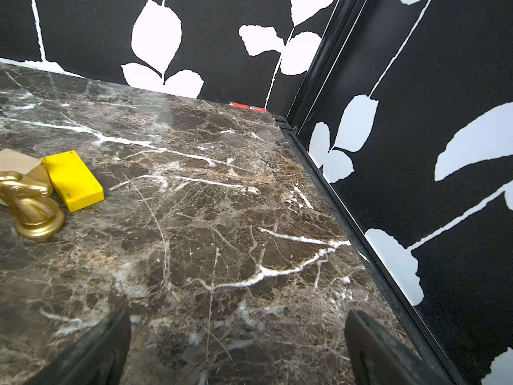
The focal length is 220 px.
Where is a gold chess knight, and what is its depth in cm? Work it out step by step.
Pixel: (26, 193)
Edge pixels: (11, 211), (50, 184)
Span in pixels = sqrt((50 - 11)^2 + (211 - 184)^2) = 47 px
True span: about 3.3 cm
Distance = focal length * true span / span in pixels = 220 * 3.3 / 47 = 15.4 cm
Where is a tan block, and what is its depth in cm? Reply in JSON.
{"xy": [6, 160], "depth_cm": 17.2}
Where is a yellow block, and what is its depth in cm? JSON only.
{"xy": [74, 182], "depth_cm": 19.4}
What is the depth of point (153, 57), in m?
0.370
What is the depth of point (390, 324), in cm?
20.7
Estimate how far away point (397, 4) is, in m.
0.313
